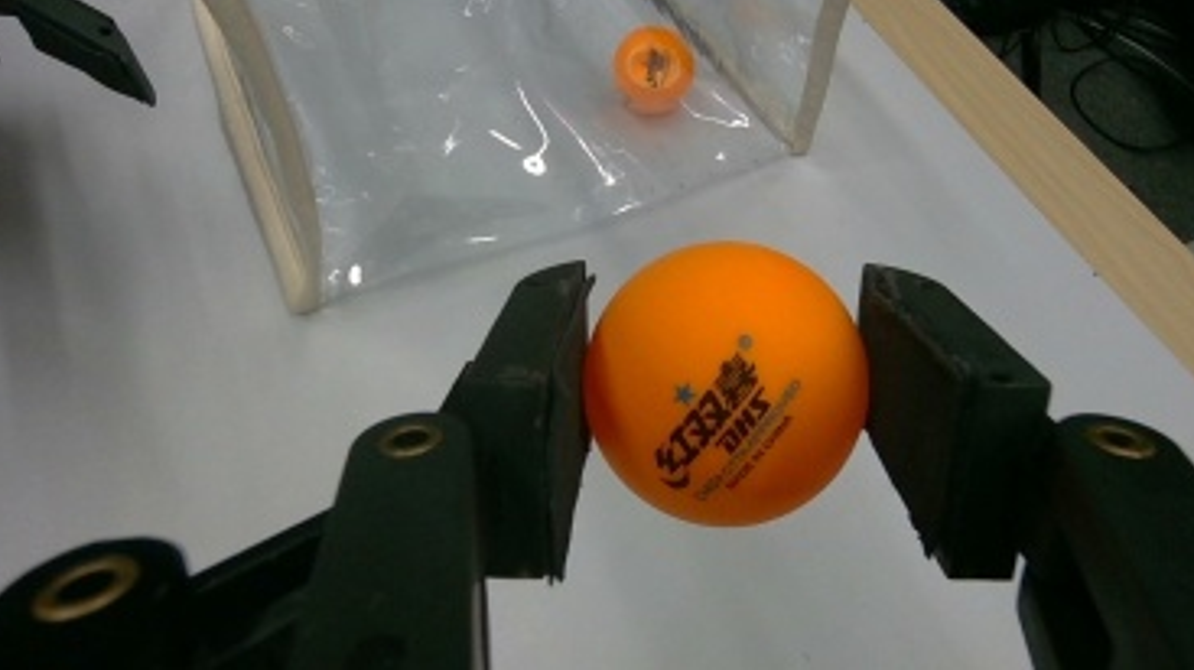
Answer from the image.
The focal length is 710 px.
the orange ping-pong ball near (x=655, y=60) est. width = 3.6 cm
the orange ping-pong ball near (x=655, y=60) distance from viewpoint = 33.3 cm
